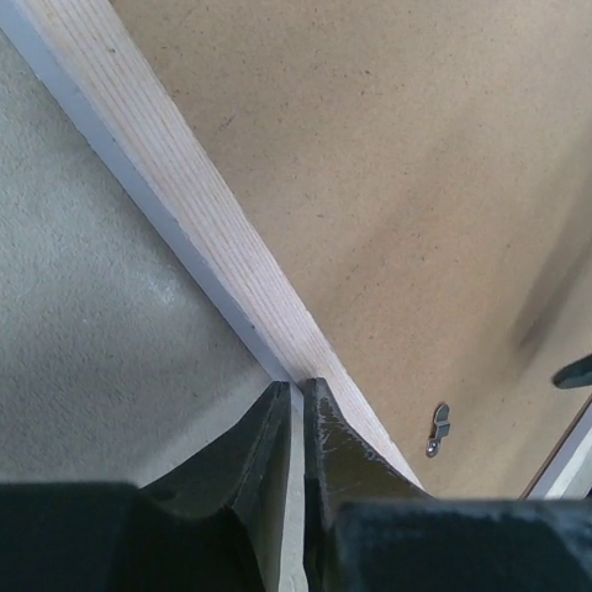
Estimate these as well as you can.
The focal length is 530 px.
whats the distance gripper tips -> the brown backing board at column 469, row 148 Answer: 10.2 centimeters
